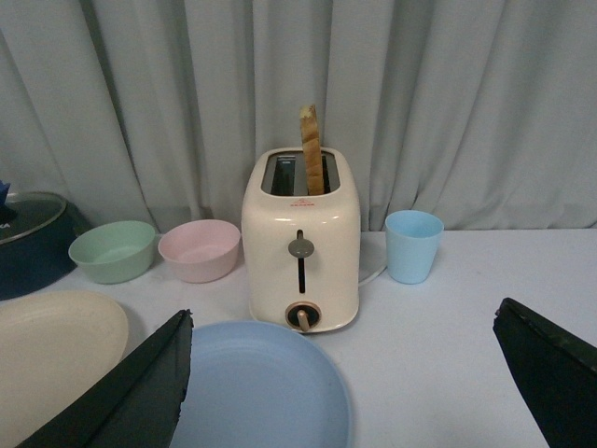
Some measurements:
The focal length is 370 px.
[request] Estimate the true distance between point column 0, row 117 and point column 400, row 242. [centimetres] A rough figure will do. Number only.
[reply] 58
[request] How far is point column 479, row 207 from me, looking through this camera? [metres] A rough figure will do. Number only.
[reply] 0.59
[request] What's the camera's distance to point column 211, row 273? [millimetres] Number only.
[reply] 516
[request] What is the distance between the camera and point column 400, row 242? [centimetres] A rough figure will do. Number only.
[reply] 48
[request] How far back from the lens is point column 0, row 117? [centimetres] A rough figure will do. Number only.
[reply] 52
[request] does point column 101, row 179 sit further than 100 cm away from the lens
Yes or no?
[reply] No
